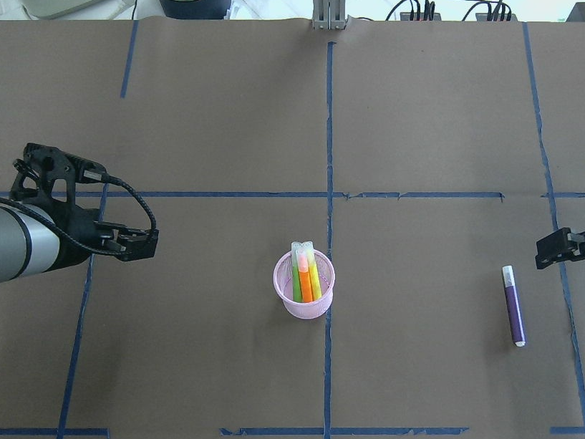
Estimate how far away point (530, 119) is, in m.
0.963
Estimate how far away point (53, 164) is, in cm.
51.9
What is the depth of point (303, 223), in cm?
88.3
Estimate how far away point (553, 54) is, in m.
1.016
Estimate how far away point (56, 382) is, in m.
0.778
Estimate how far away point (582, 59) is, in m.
1.016
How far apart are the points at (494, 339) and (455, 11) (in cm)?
81.2
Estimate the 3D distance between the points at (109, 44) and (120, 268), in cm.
49.2
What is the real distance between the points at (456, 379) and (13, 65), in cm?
102.5
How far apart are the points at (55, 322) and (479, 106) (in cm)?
85.0
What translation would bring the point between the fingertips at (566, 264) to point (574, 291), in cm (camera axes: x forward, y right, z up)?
9.1, 5.5, -4.6
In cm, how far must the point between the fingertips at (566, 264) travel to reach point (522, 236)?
13.7
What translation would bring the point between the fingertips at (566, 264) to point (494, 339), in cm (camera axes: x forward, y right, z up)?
6.9, -8.5, -12.2
